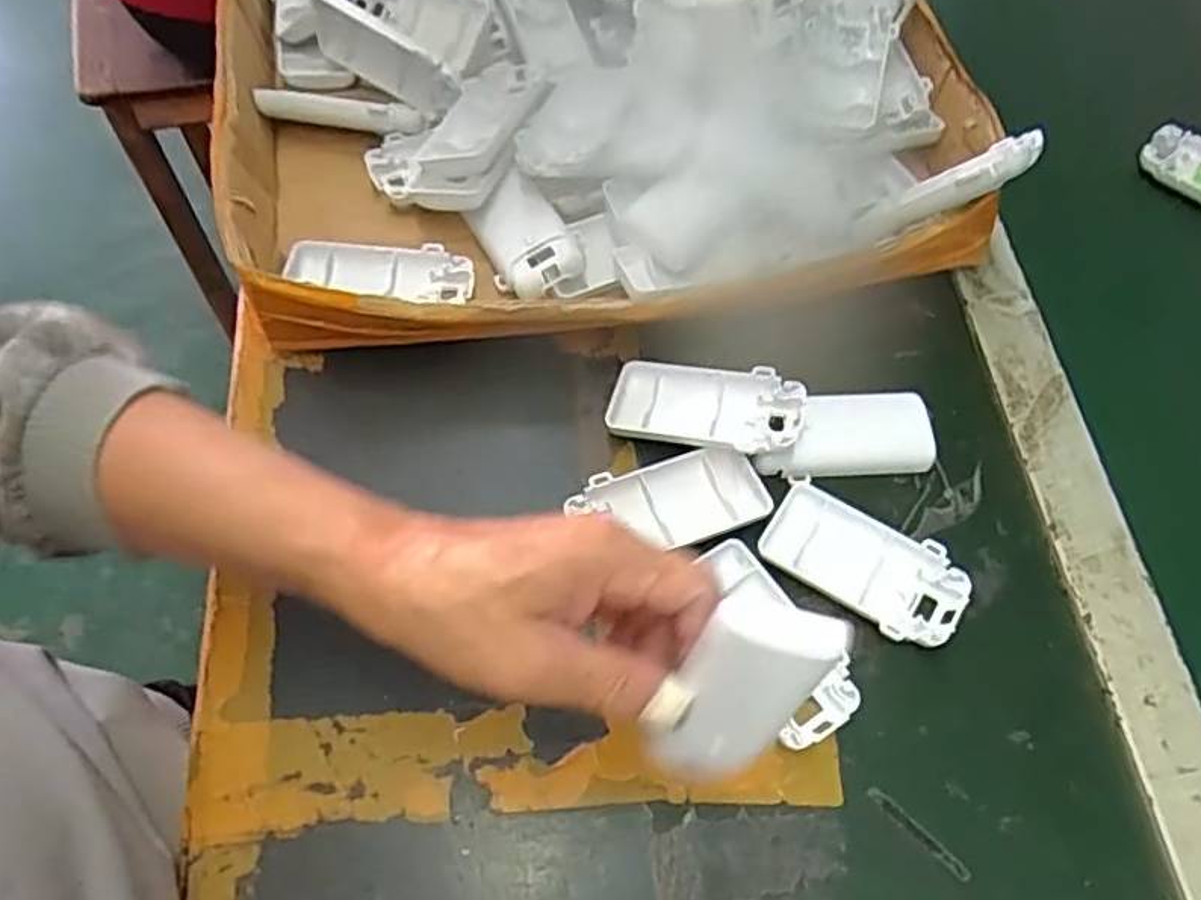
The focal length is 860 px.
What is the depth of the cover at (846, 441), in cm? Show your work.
Edge pixels: (755, 460), (937, 453)
Physical span ≈ 9.3 cm
Apparent span = √((937 - 755)² + (460 - 453)²) = 182 px
Distance = focal length × physical span / apparent span = 860 × 9.3 / 182 = 43.9 cm
